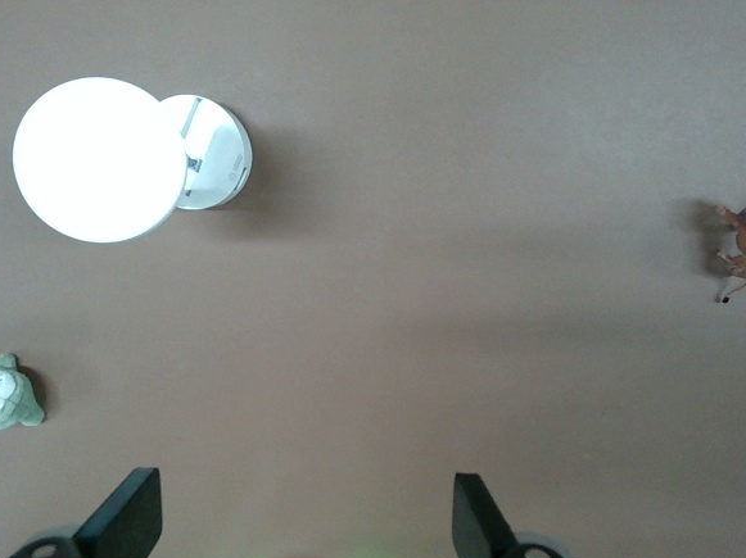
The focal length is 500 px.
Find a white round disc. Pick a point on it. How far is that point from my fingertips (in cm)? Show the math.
Where the fingertips would meet: at (307, 501), depth ≈ 16.4 cm
White round disc: at (99, 159), depth ≈ 34.8 cm
Forward = object depth - fingertip depth = 34.8 - 16.4 = 18.4 cm
Right of the fingertips ≈ -15.9 cm
Down from the fingertips ≈ -17.1 cm
Distance = √(forward² + right² + down²) = √(18.4² + (-15.9)² + (-17.1)²) = 29.7 cm
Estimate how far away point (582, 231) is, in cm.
56.0
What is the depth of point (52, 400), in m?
0.65
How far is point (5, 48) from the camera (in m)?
0.54
